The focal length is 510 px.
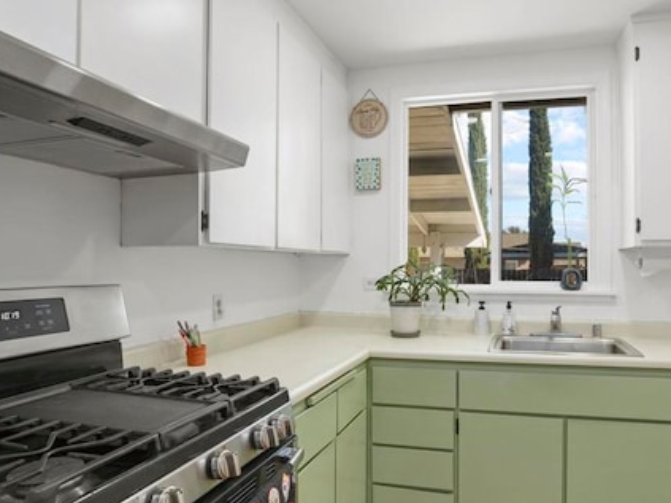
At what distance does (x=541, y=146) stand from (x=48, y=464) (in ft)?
9.04

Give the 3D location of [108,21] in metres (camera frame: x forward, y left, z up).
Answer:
(1.30, 0.53, 0.55)

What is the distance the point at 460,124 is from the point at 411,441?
1869mm

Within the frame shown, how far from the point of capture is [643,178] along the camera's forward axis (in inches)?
89.1

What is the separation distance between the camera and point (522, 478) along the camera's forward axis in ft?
6.76

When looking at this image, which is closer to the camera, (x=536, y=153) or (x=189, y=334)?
(x=189, y=334)

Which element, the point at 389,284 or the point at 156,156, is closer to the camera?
the point at 156,156

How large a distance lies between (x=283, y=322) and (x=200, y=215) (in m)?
1.32

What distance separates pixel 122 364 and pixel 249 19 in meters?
1.28

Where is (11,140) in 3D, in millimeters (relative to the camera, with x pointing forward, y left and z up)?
(1258, 735, 252)

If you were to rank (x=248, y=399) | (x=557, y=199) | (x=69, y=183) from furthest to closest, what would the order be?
(x=557, y=199) → (x=69, y=183) → (x=248, y=399)

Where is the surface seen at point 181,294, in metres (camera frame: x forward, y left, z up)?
(2.02, 0.58, -0.17)

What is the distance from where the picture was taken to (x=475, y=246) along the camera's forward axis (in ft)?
9.68

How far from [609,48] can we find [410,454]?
235 centimetres

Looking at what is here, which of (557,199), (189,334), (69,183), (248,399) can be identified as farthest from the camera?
(557,199)

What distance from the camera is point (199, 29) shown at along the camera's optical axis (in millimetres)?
1628

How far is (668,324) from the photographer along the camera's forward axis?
7.99ft

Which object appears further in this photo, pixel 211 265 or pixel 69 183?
pixel 211 265

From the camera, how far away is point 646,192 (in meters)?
2.25

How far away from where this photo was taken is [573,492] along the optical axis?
1992 millimetres

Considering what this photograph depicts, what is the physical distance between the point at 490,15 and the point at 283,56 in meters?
1.02

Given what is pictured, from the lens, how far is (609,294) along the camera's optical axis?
2.56 m

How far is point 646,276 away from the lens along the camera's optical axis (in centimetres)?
251
